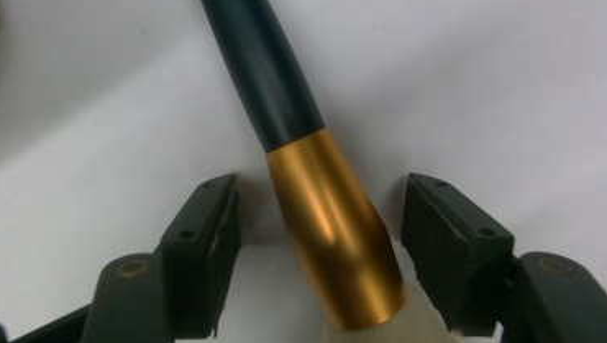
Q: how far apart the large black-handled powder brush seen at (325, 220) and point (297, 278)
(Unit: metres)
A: 0.034
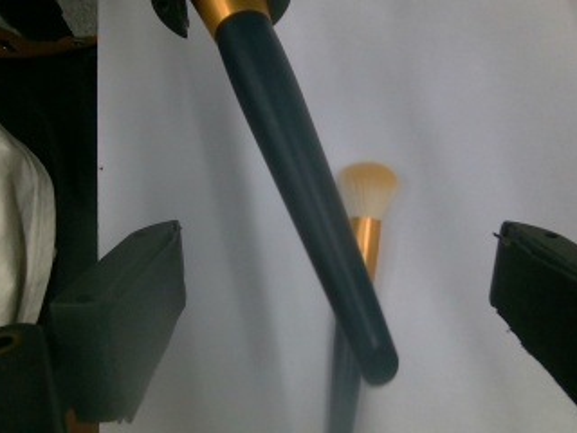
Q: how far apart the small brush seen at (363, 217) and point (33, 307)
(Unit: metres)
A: 0.254
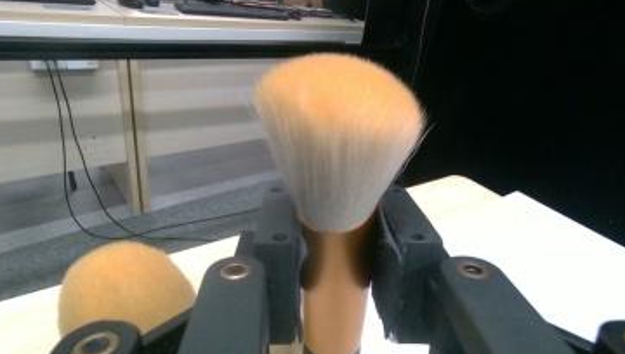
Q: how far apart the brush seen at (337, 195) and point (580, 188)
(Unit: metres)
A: 1.339
